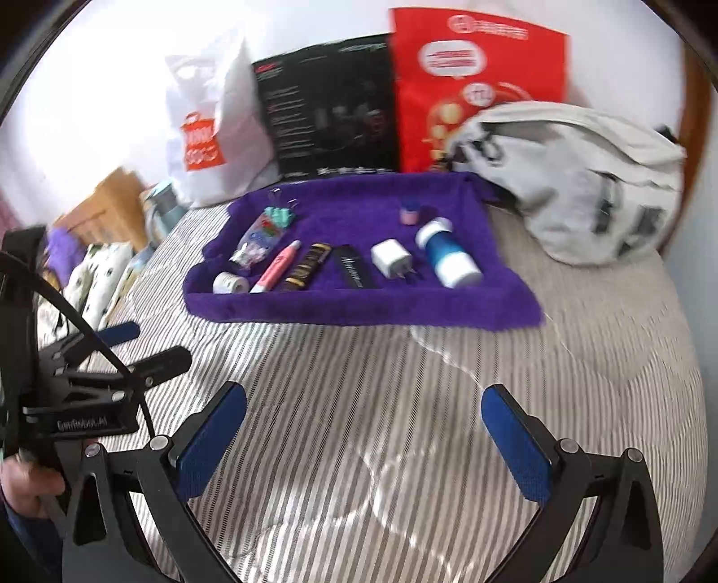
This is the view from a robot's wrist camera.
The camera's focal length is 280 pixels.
Which way along the image's horizontal axis does the blue-white bottle need to go to meet the purple towel at (313, 310)? Reply with left or right.
Left

Relative to the white charger at (391, 259), where is the purple towel at (313, 310) along the camera's left/right, up/down and forward/back axes?
2.8 inches to the left, 1.9 inches down, 0.6 inches back

In terms of width, is the white charger larger than 3 inches?
No

To move the black lighter at (356, 272) onto the spot where the blue-white bottle at (448, 257) is, which way and how far in camera left/right, up/down and forward/back?
3.3 inches to the right, 0.4 inches up, 1.3 inches back

